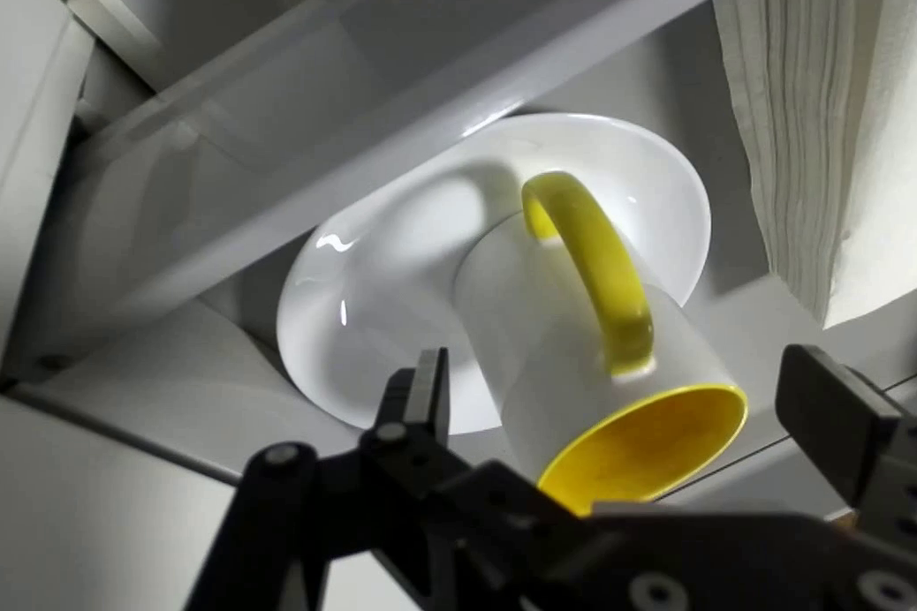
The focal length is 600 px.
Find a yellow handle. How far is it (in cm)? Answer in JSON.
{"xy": [563, 210], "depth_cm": 18.5}
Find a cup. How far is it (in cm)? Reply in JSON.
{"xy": [617, 396], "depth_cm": 18.4}
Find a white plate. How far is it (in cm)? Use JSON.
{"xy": [367, 312], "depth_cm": 25.2}
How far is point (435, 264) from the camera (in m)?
0.25
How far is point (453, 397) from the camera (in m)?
0.31
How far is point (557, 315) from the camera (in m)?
0.21
